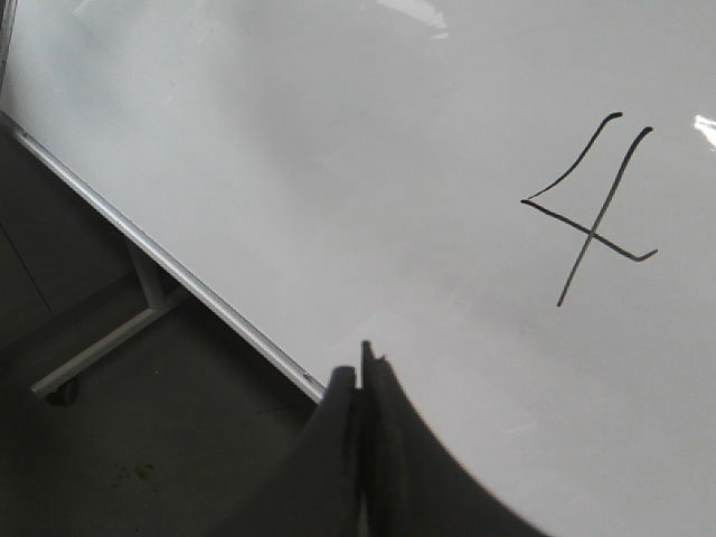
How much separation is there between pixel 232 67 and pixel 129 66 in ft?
0.467

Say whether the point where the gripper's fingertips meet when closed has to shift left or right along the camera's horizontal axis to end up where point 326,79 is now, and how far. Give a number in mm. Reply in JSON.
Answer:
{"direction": "left", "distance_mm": 26}

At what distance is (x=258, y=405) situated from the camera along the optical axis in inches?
49.30

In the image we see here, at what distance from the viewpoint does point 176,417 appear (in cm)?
121.9

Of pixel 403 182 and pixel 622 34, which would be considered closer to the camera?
pixel 622 34

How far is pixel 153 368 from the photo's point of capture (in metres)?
1.297

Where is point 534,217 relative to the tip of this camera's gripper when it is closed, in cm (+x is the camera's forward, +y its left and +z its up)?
(25.1, -11.6, 5.7)

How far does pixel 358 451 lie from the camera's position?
8.5 cm

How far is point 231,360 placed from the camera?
4.340 feet

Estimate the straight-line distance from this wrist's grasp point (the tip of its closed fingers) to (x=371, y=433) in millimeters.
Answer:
29

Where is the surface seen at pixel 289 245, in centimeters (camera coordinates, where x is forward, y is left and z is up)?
(48.6, 5.8, 0.9)

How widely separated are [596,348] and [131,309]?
3.973 ft

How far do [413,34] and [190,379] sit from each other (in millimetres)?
1078

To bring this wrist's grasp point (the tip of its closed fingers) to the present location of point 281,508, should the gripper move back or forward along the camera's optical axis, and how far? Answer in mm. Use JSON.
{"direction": "back", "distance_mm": 50}

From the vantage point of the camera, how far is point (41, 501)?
1.085 m

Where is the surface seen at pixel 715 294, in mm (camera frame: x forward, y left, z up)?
(317, -206, -22)

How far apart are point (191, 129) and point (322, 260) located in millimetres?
191

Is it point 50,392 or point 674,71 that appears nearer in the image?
point 674,71

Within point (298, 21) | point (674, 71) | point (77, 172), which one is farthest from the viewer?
point (77, 172)

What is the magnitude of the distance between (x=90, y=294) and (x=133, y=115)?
813mm

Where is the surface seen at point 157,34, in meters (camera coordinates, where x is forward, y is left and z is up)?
(0.540, 0.192, 0.215)

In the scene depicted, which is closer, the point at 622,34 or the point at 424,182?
the point at 622,34

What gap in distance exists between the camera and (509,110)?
1.205ft

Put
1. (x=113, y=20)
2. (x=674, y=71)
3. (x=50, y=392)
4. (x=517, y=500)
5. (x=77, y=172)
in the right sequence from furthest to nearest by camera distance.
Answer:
(x=50, y=392)
(x=77, y=172)
(x=113, y=20)
(x=517, y=500)
(x=674, y=71)

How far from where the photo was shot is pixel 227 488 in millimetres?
1123

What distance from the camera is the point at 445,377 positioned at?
41.9 centimetres

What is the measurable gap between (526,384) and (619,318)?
0.078 meters
